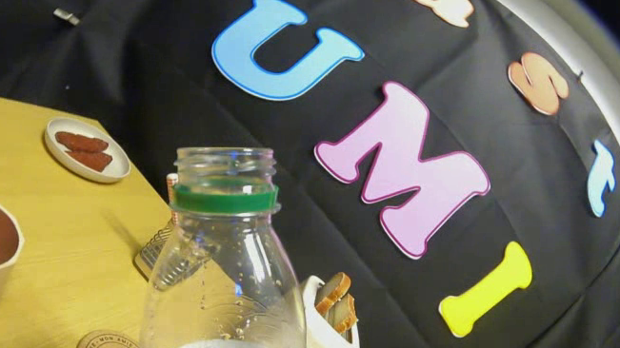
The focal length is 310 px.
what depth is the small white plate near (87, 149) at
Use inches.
That's 19.3 in.
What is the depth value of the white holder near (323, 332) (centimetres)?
Roughly 30.9 cm.
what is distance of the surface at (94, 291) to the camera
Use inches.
Estimated at 11.1 in.
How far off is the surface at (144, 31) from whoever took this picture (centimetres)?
69.1 cm.
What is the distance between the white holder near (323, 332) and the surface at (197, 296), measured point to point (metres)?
The distance is about 0.289 m.
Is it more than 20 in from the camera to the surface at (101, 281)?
no
